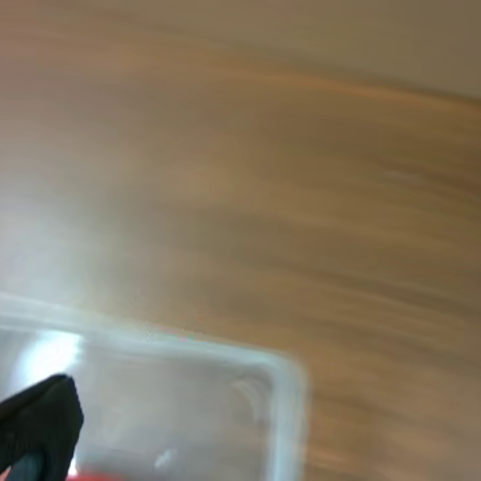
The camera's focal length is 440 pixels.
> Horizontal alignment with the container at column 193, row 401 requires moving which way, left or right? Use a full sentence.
Horizontally, the container is offset from the gripper to the left.
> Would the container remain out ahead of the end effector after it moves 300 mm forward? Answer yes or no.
no
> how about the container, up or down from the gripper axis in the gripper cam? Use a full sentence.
Pointing the TCP at the container means moving it in the image down.
